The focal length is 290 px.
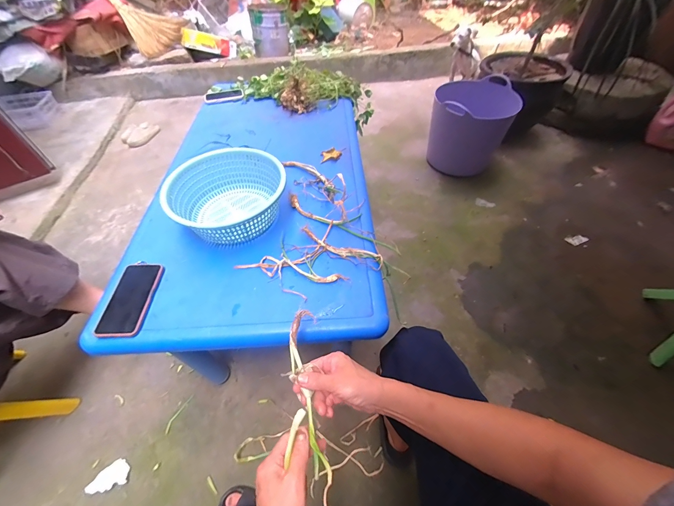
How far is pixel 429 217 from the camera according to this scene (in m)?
1.42

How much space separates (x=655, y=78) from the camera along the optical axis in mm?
1371

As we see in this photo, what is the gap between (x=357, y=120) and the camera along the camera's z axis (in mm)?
1133

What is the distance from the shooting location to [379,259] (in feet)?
2.12

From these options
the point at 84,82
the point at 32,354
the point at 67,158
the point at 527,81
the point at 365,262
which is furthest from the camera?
the point at 84,82

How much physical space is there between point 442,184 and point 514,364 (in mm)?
933

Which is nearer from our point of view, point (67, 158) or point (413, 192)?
point (413, 192)

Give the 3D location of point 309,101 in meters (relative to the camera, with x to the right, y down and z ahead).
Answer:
(-0.100, -0.551, 1.056)

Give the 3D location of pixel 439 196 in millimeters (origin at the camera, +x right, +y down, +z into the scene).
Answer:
(526, -292, 1493)

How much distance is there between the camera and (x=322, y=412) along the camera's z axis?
41.5 centimetres

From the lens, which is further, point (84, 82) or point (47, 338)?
point (84, 82)

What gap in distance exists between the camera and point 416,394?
398mm

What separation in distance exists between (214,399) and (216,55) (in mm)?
2447

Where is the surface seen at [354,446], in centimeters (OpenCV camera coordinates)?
(4.9, 52.9, 80.4)

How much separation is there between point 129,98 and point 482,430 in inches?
108.36

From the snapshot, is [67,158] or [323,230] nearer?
[323,230]

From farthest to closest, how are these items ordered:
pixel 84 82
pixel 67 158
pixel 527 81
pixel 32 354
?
pixel 84 82 → pixel 67 158 → pixel 527 81 → pixel 32 354

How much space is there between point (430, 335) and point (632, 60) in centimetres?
179.3

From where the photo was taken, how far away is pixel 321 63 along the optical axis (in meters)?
2.08

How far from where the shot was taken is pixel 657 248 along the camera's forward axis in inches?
48.24

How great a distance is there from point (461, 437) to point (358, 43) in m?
2.81

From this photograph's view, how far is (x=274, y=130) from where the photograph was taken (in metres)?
1.00

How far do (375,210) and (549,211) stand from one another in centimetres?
81.9
